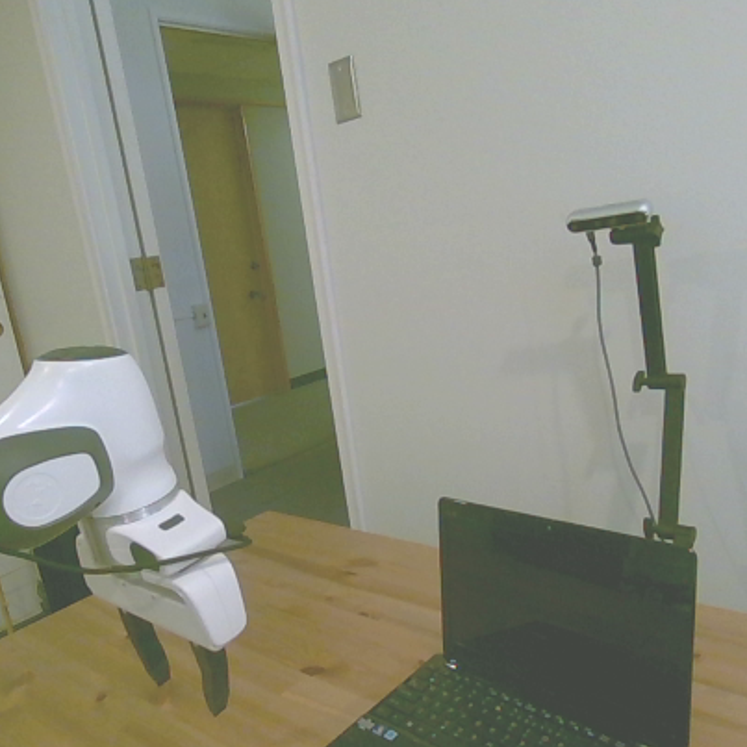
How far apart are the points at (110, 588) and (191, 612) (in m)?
0.13
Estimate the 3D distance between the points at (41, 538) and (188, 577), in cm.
11.5
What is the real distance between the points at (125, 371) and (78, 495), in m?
0.10
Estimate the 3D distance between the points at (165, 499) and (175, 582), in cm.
7.1
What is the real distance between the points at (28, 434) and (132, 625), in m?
0.26
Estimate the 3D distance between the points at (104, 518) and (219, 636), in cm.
13.5
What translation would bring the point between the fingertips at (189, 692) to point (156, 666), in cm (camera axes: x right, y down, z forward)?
-3.7, -2.0, 1.5
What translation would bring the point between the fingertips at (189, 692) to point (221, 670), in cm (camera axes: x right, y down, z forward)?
4.0, -3.6, -4.4
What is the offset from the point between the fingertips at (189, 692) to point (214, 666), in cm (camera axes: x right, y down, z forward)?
3.6, -4.2, -5.4
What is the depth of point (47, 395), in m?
0.55
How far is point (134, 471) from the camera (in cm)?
59.3
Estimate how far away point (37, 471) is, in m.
0.52
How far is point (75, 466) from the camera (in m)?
0.54
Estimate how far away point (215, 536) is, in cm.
60.7
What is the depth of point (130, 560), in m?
0.60
